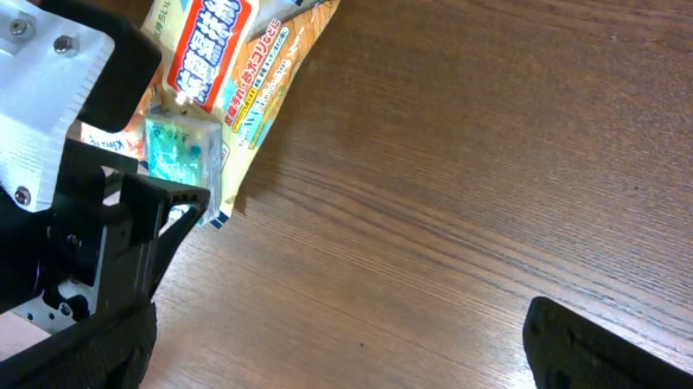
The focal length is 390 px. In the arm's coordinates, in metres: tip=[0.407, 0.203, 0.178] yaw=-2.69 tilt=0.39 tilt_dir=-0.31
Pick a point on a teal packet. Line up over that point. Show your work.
Teal packet: pixel (184, 139)
Spot straight below the gripper: (414, 183)
Gap right in the picture ≈ -0.148 m
Gap up in the picture ≈ 0.030 m
Picture right, in the arm's axes = (cos(yaw), sin(yaw)) = (cos(-2.69), sin(-2.69)) = (-0.900, -0.436)
Picture up, in the arm's axes = (-sin(yaw), cos(yaw)) = (0.436, -0.900)
Move = gap right · picture right + gap up · picture up = -0.148 · (-0.900, -0.436) + 0.030 · (0.436, -0.900) = (0.146, 0.038) m
New position = tip + move = (0.407, 0.203) + (0.146, 0.038) = (0.553, 0.241) m
Distance to move = √(0.146² + 0.038²) = 0.151 m
Lined up to begin with (within 0.02 m)? 0.151 ≥ 0.02, so no
